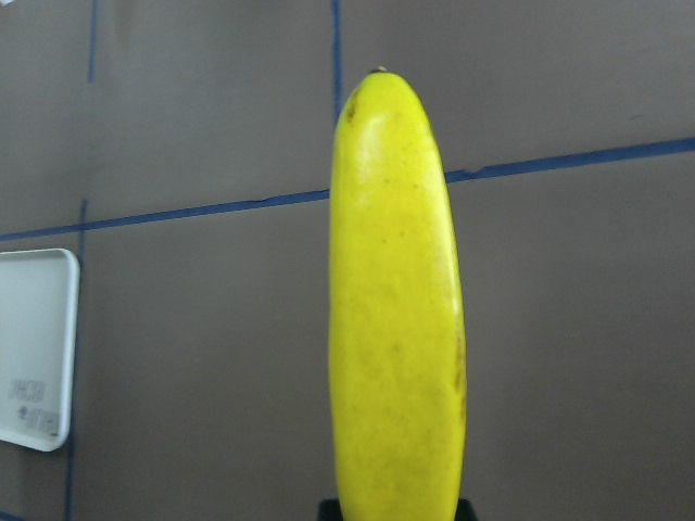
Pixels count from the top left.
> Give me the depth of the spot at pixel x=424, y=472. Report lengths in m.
0.118 metres.
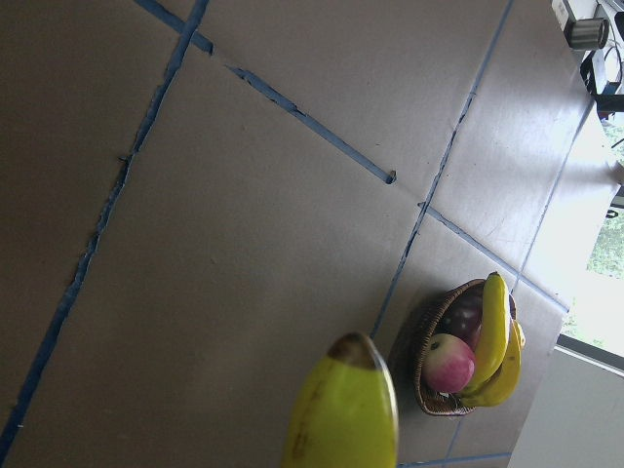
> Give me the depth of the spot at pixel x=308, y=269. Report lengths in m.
0.506 metres.
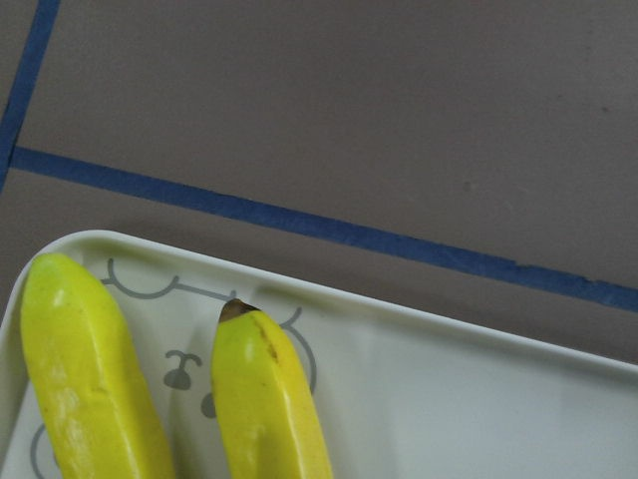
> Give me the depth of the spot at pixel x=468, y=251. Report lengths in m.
0.202 metres.
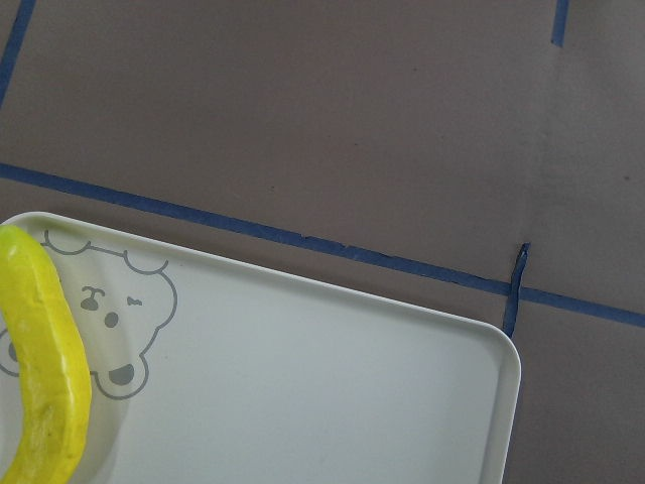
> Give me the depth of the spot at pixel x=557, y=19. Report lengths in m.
0.388 metres.
